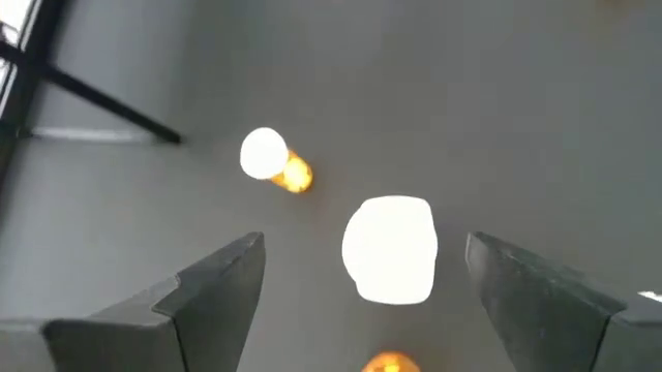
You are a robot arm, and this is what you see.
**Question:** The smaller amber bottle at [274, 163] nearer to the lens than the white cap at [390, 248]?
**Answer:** No.

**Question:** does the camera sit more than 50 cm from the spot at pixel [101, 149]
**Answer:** No.

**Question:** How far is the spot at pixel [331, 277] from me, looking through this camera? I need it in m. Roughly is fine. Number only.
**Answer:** 0.23

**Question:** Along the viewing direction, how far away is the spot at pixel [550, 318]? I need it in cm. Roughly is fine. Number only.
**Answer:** 7

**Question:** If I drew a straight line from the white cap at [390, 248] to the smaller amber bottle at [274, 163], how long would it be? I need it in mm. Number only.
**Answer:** 88

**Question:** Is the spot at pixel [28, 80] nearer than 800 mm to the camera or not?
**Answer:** Yes.

